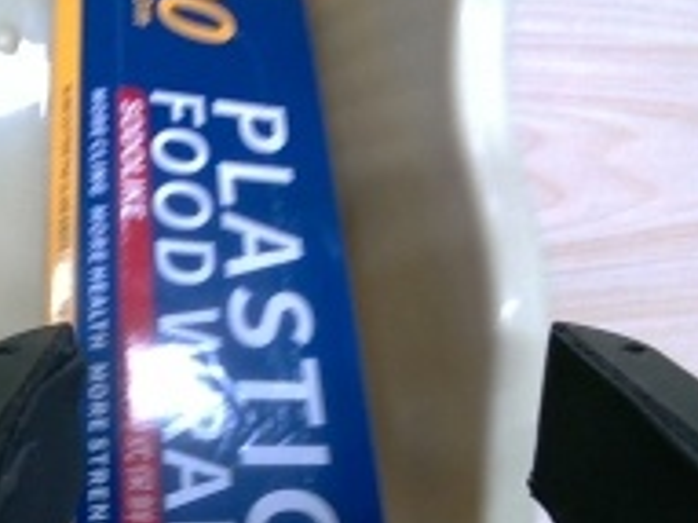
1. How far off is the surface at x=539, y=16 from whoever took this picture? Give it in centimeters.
Maybe 29.8 centimetres.
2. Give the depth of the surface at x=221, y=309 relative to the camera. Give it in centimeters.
It's roughly 12.9 centimetres from the lens.
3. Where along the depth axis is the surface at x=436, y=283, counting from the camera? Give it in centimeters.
About 13.3 centimetres from the camera.
